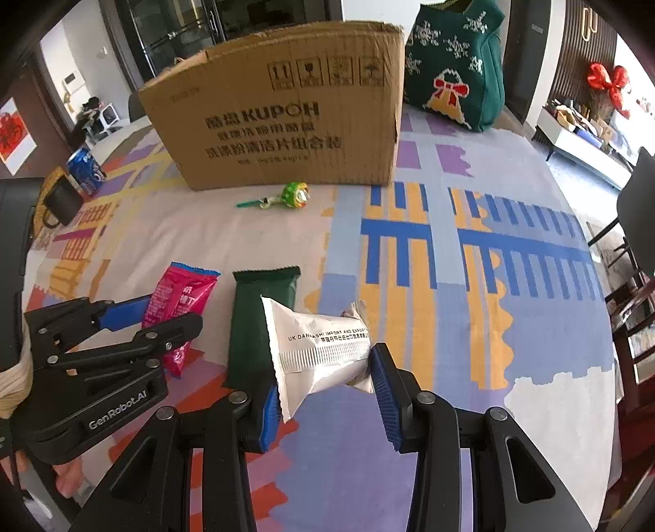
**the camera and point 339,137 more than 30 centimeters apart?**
no

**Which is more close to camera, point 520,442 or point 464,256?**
point 520,442

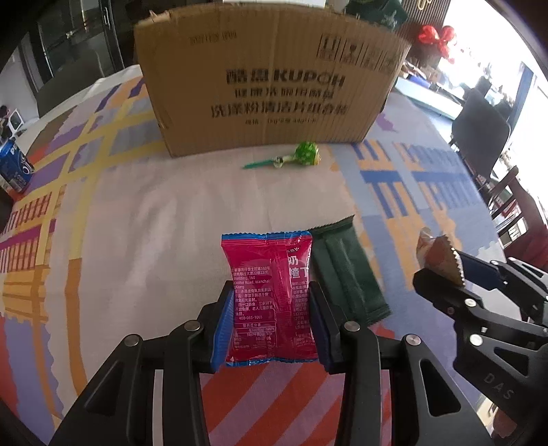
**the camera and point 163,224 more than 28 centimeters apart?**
no

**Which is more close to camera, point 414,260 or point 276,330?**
point 276,330

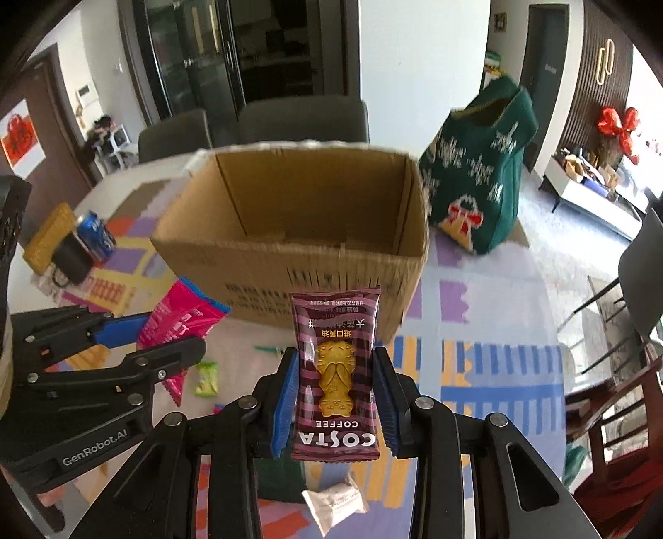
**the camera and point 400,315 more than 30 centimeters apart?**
no

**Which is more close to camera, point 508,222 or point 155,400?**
point 155,400

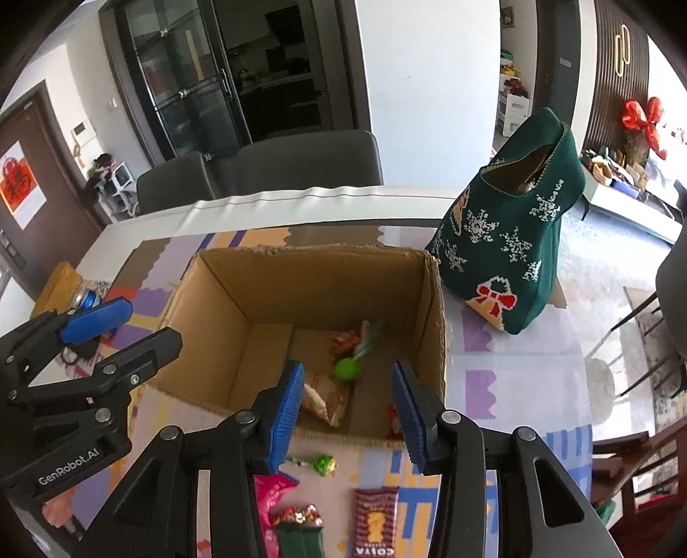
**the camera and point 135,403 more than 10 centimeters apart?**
yes

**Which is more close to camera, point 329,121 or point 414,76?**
point 414,76

